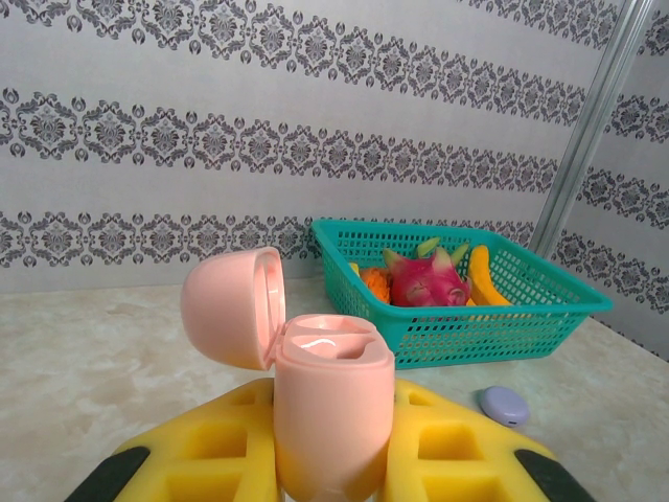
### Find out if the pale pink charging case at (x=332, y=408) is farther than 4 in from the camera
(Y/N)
N.

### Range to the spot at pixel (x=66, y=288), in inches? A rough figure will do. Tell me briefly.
20 in.

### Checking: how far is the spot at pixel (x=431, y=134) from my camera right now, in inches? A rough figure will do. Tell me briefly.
The depth is 26 in.

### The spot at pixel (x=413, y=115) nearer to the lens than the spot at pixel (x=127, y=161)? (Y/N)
N.

